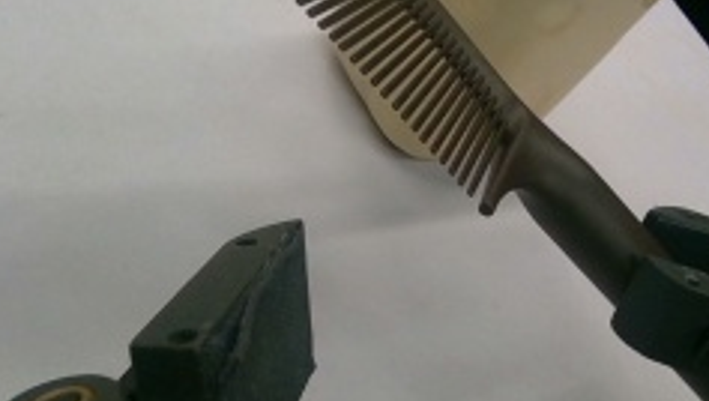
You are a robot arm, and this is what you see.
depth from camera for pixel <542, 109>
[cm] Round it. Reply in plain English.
I'd say 27 cm.
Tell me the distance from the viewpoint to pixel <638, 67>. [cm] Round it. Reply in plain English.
That's 45 cm.
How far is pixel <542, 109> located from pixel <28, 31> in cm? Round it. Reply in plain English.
Approximately 19 cm.
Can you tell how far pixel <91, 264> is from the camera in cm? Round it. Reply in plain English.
It's 20 cm away.
